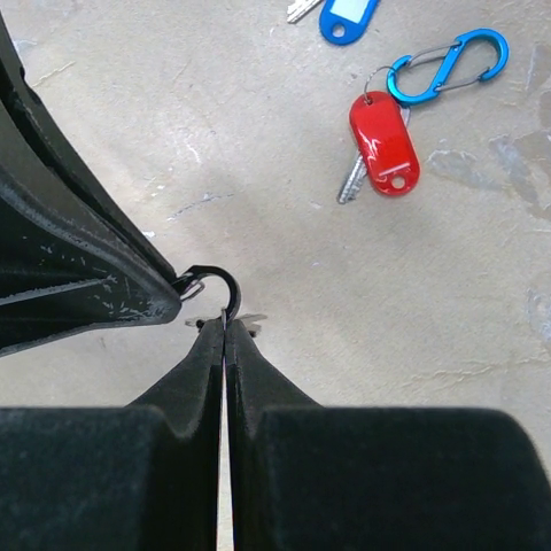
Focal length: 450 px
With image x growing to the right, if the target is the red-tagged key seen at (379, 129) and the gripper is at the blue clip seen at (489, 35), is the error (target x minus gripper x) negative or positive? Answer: Negative.
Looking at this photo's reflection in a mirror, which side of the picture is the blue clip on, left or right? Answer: Left.
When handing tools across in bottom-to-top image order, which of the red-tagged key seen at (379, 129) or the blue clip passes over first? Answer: The red-tagged key.
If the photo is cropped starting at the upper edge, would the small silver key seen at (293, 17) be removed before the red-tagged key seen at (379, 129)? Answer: Yes.
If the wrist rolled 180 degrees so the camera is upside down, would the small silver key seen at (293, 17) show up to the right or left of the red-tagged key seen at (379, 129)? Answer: Right.
